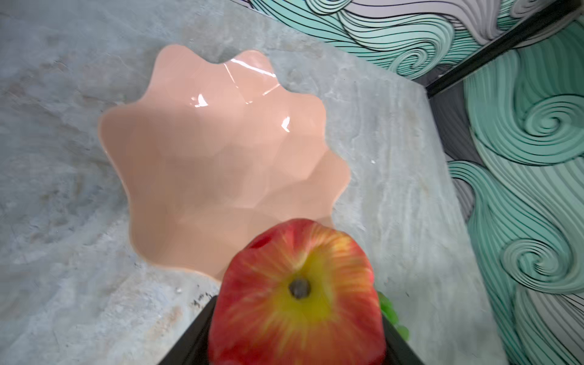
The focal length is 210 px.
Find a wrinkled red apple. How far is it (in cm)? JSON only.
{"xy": [297, 308], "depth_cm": 6.5}
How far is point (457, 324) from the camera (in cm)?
41.5
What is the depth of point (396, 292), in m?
0.354
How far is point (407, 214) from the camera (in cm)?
42.6
